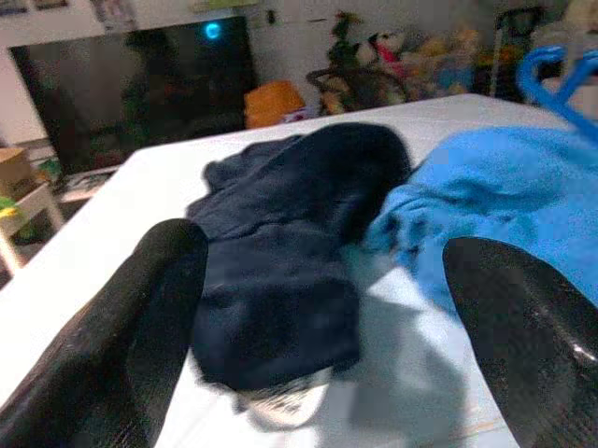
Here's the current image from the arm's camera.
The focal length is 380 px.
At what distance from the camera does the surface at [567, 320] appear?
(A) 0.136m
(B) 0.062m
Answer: (B)
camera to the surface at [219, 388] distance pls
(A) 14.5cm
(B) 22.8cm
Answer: (A)
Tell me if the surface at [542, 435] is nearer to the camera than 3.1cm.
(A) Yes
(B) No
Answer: (B)
